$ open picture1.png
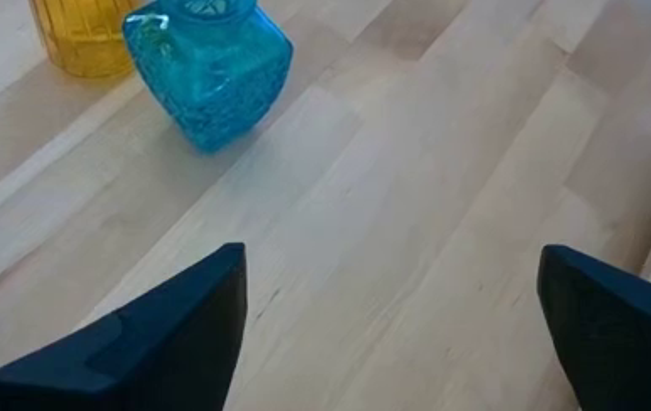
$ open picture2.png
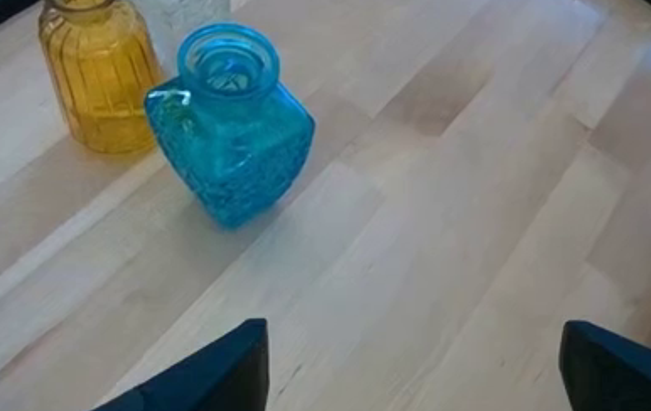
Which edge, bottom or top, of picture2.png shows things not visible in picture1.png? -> top
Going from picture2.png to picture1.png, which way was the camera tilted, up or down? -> down
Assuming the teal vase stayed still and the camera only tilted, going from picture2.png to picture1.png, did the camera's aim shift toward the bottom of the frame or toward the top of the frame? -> toward the bottom of the frame
